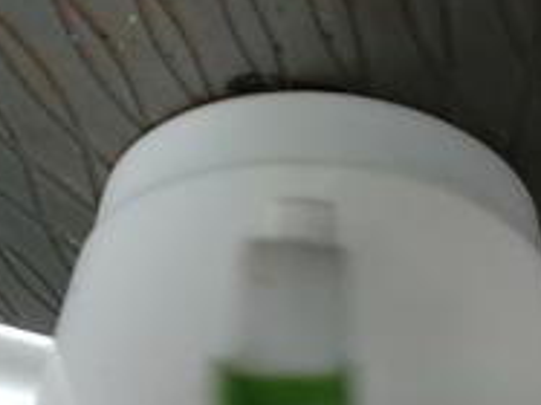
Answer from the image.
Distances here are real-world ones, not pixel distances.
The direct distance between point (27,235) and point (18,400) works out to 4.1 centimetres.
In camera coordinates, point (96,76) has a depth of 11.1 centimetres.
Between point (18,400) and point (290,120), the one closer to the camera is point (290,120).
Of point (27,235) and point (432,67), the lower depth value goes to point (432,67).
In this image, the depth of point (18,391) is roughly 16.4 centimetres.
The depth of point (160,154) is 11.2 centimetres.
